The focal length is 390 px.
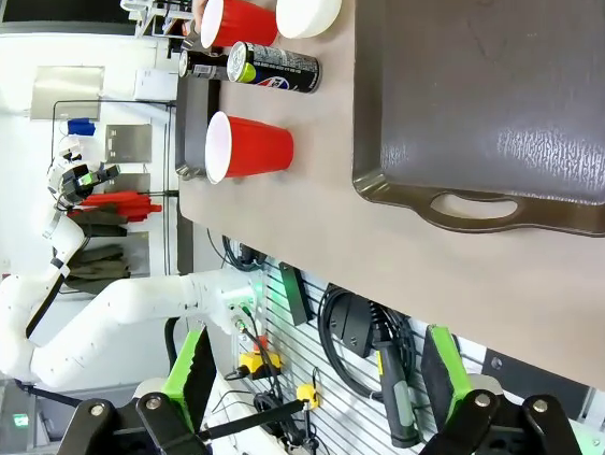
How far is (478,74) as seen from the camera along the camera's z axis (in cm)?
29.4

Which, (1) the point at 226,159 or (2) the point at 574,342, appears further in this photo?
(1) the point at 226,159

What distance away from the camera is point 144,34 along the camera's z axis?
3.58m

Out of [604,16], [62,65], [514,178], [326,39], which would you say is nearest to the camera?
[604,16]

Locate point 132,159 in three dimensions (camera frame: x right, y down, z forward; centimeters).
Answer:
(-190.7, -75.8, 405.7)

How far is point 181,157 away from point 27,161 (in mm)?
3655

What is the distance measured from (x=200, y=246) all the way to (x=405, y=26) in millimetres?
4117

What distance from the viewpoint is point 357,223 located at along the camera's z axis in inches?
17.80

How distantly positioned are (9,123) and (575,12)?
470.2 centimetres

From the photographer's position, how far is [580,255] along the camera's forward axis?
0.23 metres

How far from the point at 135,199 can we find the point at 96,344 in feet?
11.26

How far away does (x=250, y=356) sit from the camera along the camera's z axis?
93.1cm

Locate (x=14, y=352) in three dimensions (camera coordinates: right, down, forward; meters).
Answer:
(-0.715, 0.306, 0.744)

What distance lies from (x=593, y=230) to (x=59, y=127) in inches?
179.42

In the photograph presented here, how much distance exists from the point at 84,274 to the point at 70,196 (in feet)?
11.66

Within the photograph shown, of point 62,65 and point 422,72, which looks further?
point 62,65

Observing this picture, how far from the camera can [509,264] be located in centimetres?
28.6

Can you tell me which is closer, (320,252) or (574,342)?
(574,342)

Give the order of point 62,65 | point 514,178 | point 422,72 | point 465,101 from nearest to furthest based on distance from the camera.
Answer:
point 514,178
point 465,101
point 422,72
point 62,65

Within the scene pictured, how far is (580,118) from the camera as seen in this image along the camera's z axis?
22.2cm

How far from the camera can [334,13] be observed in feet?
1.45

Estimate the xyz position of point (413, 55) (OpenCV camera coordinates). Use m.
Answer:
(0.110, -0.172, 0.354)

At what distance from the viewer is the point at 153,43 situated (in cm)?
398.7
